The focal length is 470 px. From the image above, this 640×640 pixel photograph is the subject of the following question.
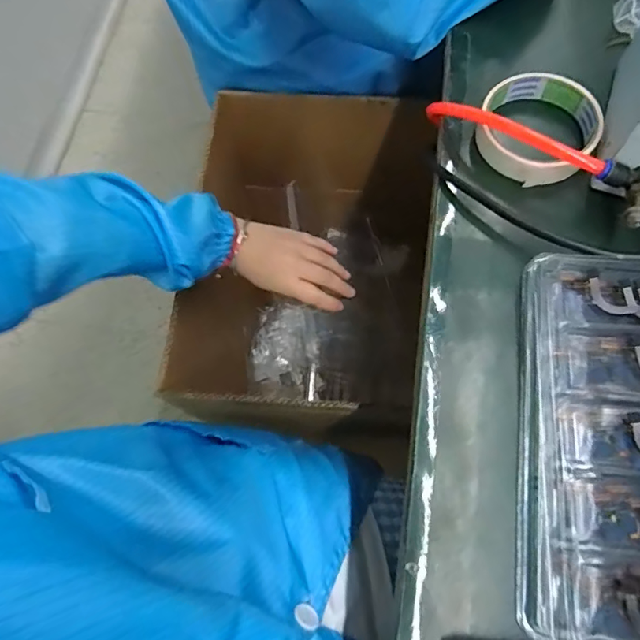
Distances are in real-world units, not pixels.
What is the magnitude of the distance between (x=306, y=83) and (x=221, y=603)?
562mm

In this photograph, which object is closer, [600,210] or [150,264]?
[600,210]

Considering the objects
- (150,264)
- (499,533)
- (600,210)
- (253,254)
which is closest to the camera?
(499,533)

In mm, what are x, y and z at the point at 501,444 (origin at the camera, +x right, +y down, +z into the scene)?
(112, 77, 283)

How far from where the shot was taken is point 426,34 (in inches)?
15.67

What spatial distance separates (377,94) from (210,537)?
54.3 centimetres

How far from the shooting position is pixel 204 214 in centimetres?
44.0

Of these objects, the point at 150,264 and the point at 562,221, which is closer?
the point at 562,221

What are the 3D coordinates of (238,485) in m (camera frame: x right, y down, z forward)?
(-0.065, 0.134, 0.380)

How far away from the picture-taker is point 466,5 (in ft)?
1.263

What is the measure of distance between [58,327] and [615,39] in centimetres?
111.4

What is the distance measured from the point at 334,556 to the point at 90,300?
3.043ft

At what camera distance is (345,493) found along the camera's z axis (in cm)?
43.1

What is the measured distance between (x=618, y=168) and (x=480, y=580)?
267 millimetres

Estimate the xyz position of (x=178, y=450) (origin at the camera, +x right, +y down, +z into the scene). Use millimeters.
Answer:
(-120, 111, 405)

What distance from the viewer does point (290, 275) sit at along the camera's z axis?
0.487m

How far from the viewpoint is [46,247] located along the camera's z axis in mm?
324

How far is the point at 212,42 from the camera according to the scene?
58.6 centimetres

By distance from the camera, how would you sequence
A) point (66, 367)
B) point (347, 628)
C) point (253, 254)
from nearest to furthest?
point (347, 628)
point (253, 254)
point (66, 367)

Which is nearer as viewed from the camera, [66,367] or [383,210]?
[383,210]

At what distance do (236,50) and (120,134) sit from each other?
0.927m

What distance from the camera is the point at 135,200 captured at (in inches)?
15.45

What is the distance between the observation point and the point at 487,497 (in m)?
0.272
